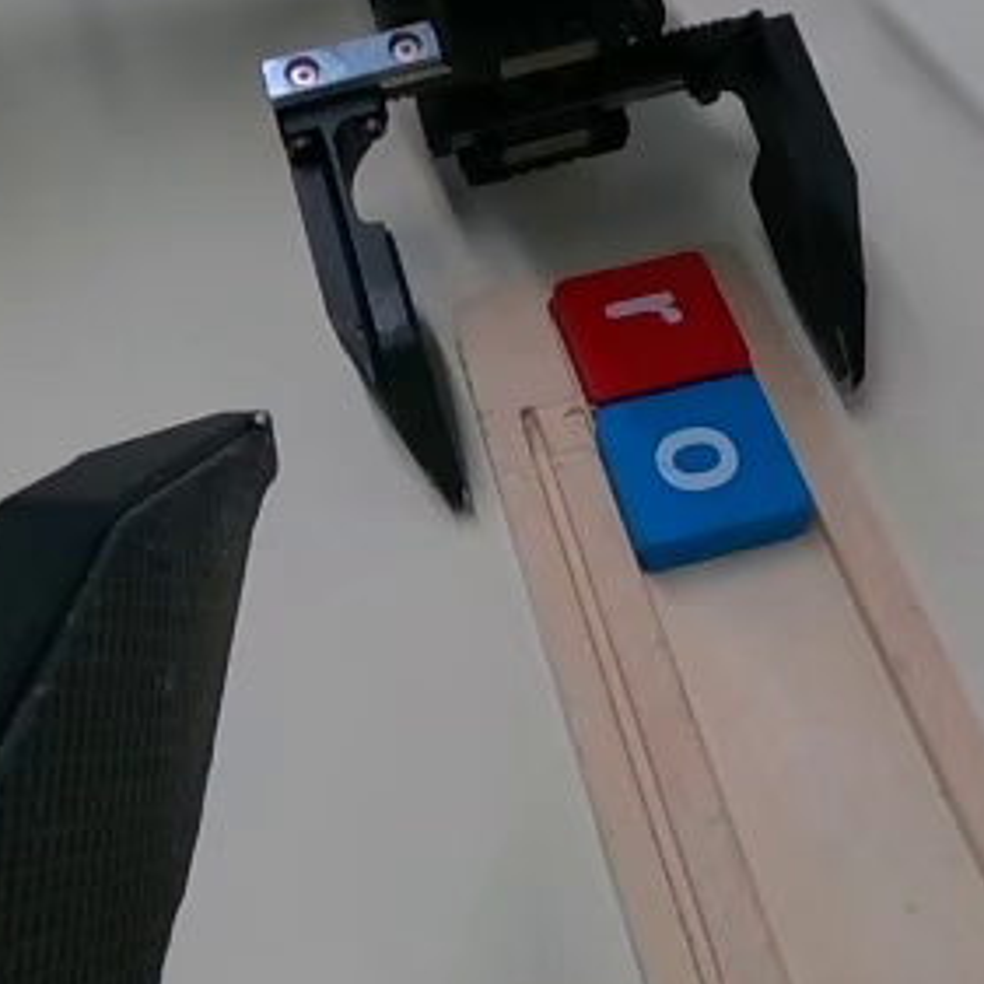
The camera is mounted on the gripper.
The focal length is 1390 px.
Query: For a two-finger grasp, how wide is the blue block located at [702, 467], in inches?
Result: 1.2 inches.
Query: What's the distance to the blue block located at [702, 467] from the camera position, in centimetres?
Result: 24.5 centimetres.
